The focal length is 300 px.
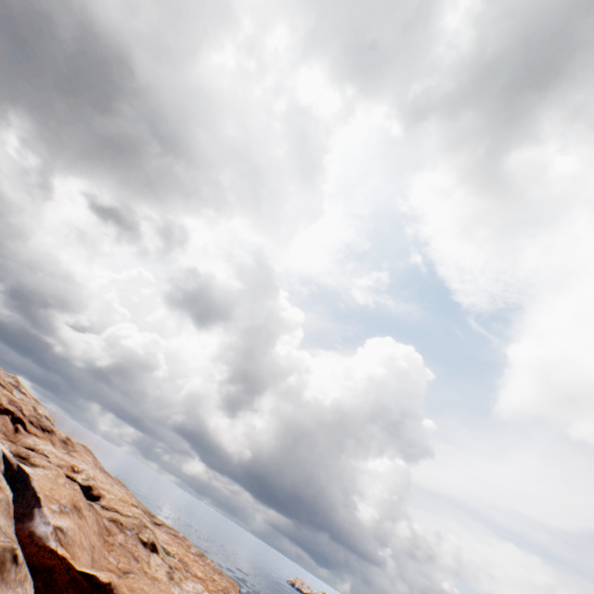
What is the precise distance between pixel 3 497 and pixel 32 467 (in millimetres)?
7909

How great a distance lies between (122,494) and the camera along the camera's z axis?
1817 inches

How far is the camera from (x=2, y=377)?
51.3m

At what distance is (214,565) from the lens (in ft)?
166

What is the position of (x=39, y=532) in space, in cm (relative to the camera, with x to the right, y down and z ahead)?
(-1730, 1581, 1995)

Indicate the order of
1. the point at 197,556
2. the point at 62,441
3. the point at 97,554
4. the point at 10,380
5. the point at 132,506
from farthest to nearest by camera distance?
the point at 10,380 > the point at 197,556 > the point at 62,441 > the point at 132,506 > the point at 97,554

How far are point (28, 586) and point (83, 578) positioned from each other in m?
4.34

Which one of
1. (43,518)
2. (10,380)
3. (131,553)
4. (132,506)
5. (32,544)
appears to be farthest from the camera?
(10,380)

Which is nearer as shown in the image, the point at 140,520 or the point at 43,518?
the point at 43,518

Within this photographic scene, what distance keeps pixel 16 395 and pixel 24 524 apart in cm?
4356

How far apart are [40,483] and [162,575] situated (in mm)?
15645

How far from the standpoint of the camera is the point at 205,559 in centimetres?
5066

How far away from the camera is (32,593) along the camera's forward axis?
52.2 feet

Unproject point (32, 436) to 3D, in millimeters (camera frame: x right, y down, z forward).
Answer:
(-36090, 19092, 40594)

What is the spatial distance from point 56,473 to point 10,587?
13656 millimetres

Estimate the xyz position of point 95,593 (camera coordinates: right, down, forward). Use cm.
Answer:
(-1302, 1913, 1916)

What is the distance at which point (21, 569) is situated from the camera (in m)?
15.6

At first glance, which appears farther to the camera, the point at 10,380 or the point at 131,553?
the point at 10,380

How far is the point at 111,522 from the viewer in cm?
2917

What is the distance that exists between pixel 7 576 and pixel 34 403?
52855 millimetres

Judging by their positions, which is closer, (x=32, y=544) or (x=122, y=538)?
(x=32, y=544)

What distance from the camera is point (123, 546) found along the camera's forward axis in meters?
28.4

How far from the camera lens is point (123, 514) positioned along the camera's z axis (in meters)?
31.9
